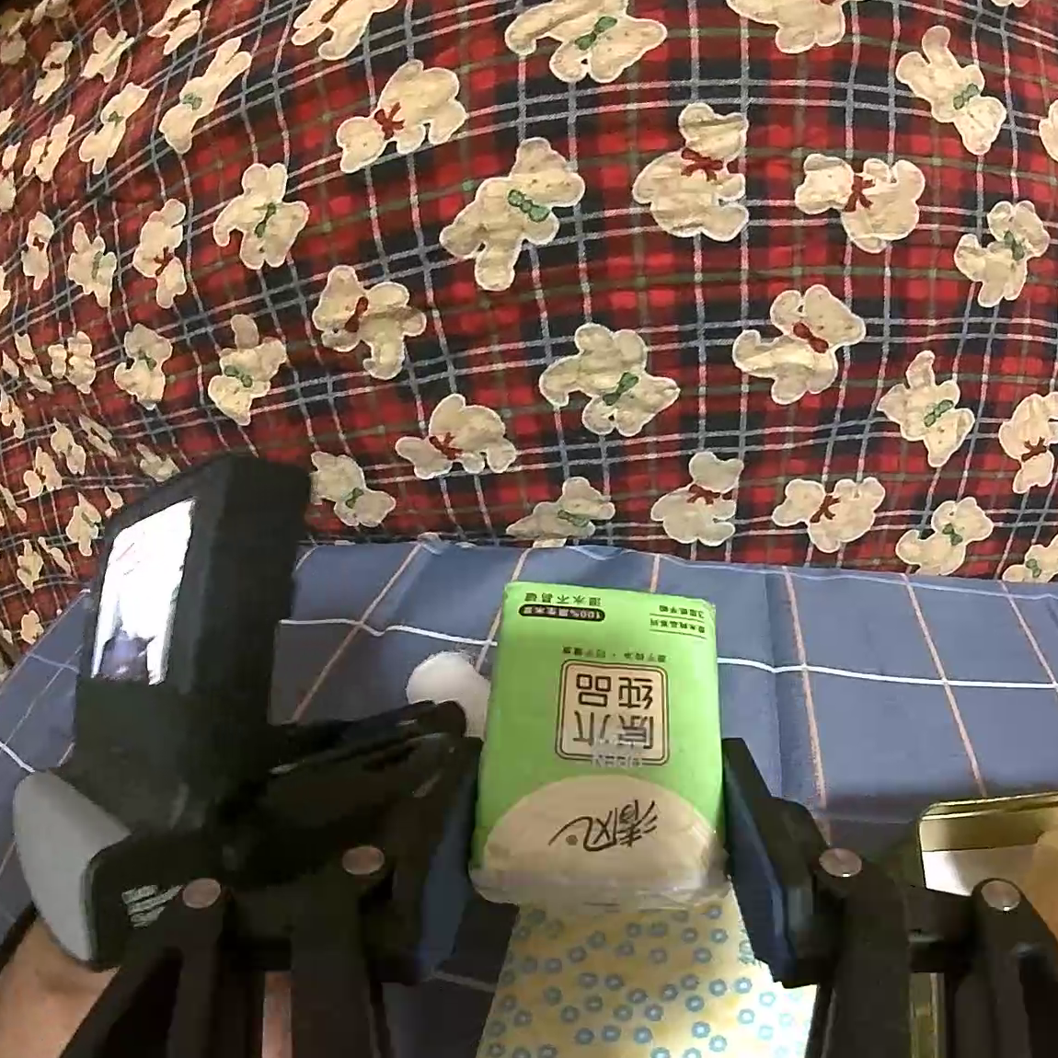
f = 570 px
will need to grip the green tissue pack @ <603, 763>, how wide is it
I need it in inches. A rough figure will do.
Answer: 2 in
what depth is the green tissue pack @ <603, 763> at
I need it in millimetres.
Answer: 102 mm
